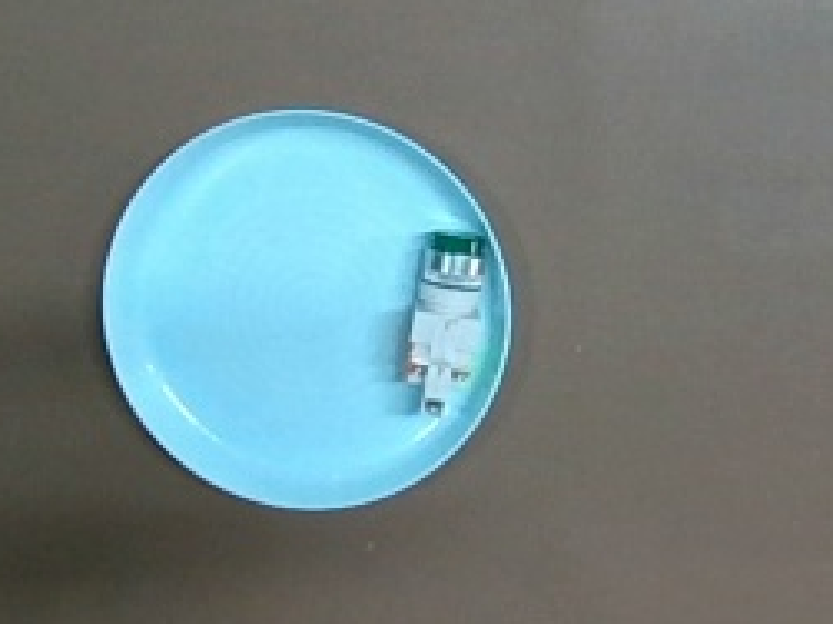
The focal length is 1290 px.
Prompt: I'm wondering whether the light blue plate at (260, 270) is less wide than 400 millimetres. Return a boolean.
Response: True

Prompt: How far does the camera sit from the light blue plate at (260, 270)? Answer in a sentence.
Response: In this image, the depth of the light blue plate at (260, 270) is roughly 592 millimetres.

